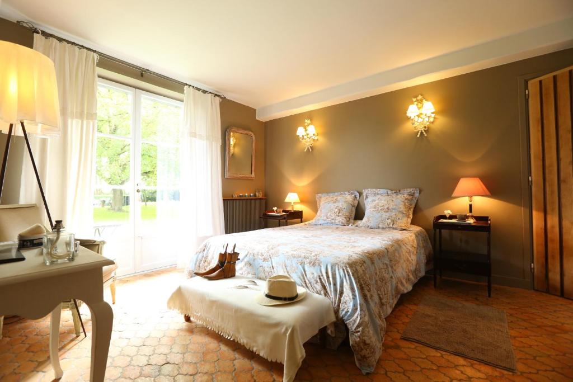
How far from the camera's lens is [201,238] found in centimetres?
411

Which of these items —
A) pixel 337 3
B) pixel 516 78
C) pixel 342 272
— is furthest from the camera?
pixel 516 78

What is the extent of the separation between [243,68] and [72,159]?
2.25 m

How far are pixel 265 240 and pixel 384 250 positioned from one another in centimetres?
104

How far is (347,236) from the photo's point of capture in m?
2.74

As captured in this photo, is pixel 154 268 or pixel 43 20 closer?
pixel 43 20

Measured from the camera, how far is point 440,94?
3479 mm

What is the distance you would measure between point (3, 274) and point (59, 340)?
1.58 m

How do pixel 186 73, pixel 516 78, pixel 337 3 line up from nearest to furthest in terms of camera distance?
pixel 337 3
pixel 516 78
pixel 186 73

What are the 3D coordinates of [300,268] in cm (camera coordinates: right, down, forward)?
(10, 57, 201)

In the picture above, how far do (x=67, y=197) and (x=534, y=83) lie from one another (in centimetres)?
500

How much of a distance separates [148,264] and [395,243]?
3.20 meters

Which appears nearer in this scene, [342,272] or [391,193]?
[342,272]

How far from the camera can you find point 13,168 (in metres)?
2.55

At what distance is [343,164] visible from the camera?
431cm

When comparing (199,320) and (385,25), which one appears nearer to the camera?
(199,320)

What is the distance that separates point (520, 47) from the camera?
9.21 ft

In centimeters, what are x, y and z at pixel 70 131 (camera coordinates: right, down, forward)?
(-225, -62, 284)

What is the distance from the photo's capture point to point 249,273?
2.31 meters

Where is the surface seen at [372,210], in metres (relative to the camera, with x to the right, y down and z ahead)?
(1.12, 0.25, 3.53)

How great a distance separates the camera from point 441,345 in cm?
187

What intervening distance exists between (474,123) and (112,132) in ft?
14.6

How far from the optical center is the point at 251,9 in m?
2.48
